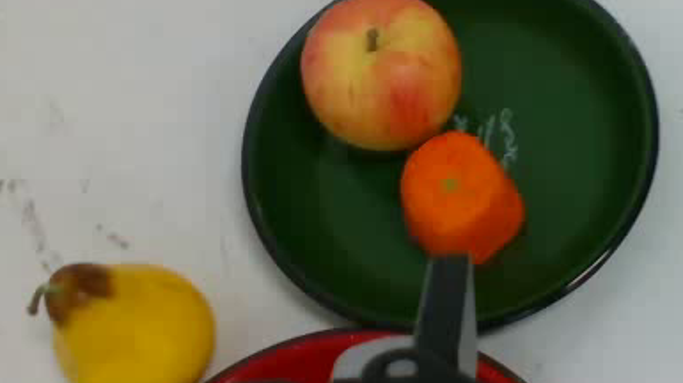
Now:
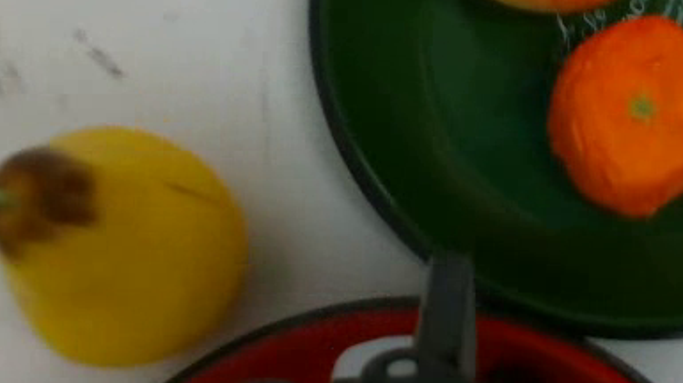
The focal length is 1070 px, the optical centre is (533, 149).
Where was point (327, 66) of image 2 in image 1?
[255, 203]
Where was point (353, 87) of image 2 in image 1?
[274, 215]
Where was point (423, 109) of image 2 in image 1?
[324, 226]
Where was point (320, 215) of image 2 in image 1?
[264, 307]
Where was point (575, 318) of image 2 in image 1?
hidden
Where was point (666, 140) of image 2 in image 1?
[466, 200]
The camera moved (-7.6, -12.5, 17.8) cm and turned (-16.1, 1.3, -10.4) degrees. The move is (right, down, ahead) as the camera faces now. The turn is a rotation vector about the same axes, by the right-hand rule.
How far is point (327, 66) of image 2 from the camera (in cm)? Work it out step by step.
In image 1: (255, 203)
Lens distortion: small
Corrected for the turn = (255, 203) rotated by (16.1, -1.3, 10.4) degrees = (242, -158)
Shift in y = -158 - 66 = -224 px
Pixels from centre = -158 - 149 = -307 px
Depth = (focal length × move down - pixels from centre × move ahead) / shift = (1070 × (-12.5) - (-307) × 17.8) / (-224) = (-13375 - (-5464.6)) / (-224) = -7910.4 / (-224) = 35.3 cm
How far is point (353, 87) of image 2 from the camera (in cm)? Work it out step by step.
In image 1: (274, 215)
Lens distortion: small
Corrected for the turn = (274, 215) rotated by (16.1, -1.3, 10.4) degrees = (260, -141)
Shift in y = -141 - 87 = -228 px
Pixels from centre = -141 - 149 = -290 px
Depth = (focal length × move down - pixels from centre × move ahead) / shift = (1070 × (-12.5) - (-290) × 17.8) / (-228) = (-13375 - (-5162)) / (-228) = -8213 / (-228) = 36.0 cm
